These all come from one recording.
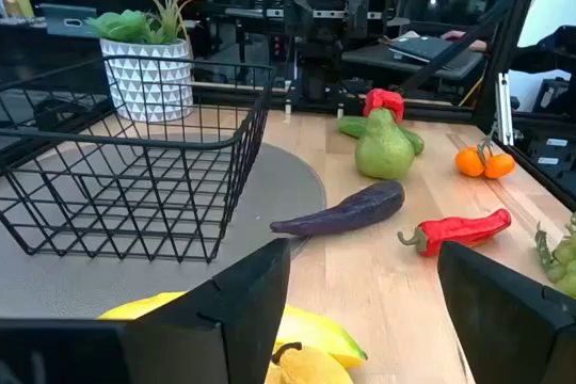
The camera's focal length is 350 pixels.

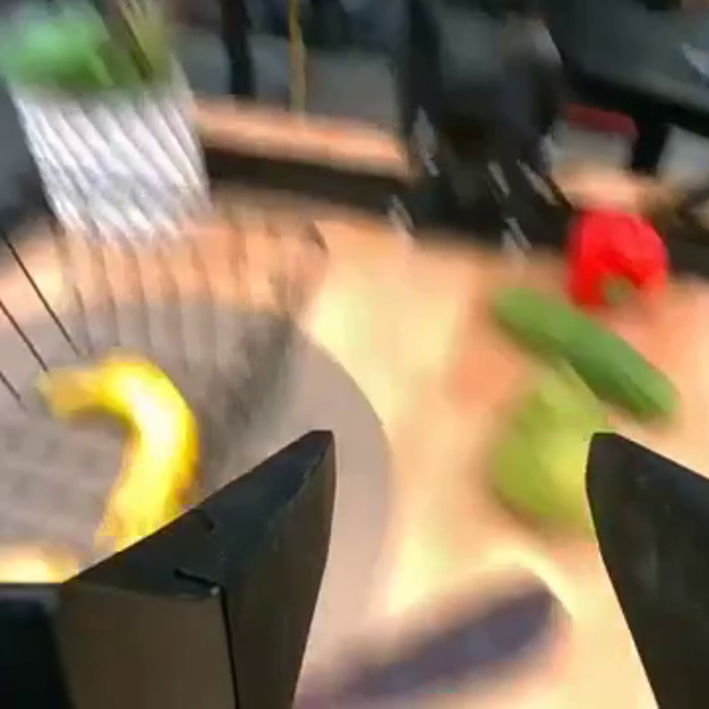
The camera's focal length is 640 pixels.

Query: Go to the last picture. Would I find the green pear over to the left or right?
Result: right
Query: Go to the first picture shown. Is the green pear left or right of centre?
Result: right
